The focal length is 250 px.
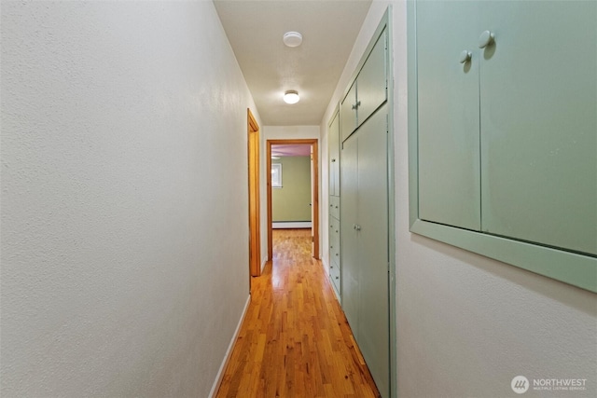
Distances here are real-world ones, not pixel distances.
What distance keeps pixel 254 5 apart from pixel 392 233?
5.15 feet

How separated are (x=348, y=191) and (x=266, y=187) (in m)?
2.11

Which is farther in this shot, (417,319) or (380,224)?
(380,224)

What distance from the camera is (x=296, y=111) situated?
137 inches

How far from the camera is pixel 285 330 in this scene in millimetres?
2107

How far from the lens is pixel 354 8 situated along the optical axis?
1.54m

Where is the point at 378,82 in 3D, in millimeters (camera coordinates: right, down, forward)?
(449, -657, 1387)

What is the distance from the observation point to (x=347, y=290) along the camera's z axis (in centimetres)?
221

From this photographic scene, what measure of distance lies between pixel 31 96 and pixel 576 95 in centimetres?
97

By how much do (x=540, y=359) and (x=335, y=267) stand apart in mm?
2400

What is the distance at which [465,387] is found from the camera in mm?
742

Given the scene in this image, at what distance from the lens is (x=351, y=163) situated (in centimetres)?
205

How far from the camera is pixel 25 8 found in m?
0.42

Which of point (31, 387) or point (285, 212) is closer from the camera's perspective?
point (31, 387)

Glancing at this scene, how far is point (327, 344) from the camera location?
191 cm

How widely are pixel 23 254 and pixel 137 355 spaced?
48 centimetres

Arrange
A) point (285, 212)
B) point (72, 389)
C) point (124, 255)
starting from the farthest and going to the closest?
point (285, 212) → point (124, 255) → point (72, 389)

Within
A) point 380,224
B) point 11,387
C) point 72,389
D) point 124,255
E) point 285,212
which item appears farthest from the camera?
point 285,212

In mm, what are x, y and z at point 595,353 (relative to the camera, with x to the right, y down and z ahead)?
(520, 271, 431)

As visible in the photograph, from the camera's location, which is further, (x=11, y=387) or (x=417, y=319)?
(x=417, y=319)

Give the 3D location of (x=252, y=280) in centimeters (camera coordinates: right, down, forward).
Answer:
(-62, 109, 329)

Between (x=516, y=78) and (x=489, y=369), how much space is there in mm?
734

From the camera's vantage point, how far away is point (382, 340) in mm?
1390
